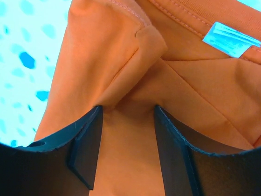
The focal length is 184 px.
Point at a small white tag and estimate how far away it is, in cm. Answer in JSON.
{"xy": [231, 38], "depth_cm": 11.7}
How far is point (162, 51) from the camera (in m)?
0.128
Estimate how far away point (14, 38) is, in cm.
17.7
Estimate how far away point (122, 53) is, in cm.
13.7
